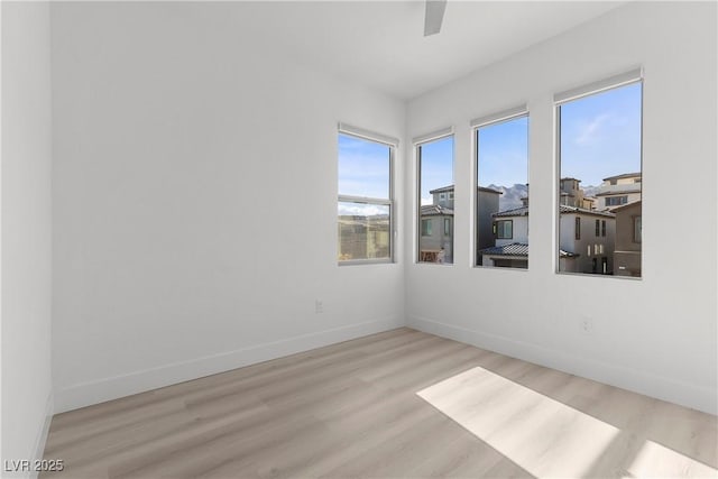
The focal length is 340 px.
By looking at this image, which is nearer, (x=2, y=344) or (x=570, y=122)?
(x=2, y=344)

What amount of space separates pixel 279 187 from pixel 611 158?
9.40 ft

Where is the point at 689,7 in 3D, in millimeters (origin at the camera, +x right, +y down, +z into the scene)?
(2253, -1584, 2316)

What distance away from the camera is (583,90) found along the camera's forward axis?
2824 mm

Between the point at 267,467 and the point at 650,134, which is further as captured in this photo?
the point at 650,134

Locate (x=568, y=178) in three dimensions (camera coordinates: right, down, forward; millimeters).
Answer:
(1851, -536, 3006)

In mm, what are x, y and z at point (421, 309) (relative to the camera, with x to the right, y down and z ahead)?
(775, 865, 4227)

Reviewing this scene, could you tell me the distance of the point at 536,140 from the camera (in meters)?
3.15

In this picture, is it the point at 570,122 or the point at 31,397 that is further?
the point at 570,122

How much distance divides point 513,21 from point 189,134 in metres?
2.82

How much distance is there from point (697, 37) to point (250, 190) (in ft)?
11.4

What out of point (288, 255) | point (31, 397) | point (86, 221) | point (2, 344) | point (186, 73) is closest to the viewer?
point (2, 344)

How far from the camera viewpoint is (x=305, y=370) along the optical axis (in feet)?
9.69

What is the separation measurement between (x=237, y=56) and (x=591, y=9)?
293 centimetres

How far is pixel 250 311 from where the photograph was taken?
310 centimetres

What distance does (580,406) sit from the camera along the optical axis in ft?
7.50

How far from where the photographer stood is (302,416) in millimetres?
2180

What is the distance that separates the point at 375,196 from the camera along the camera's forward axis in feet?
13.8

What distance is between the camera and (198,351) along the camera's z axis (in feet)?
9.20

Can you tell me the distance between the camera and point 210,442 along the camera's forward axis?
6.23 ft

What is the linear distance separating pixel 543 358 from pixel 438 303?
4.09 ft

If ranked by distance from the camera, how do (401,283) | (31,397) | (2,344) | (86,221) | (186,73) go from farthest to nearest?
(401,283) > (186,73) > (86,221) > (31,397) > (2,344)

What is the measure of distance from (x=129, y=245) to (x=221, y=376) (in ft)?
4.17
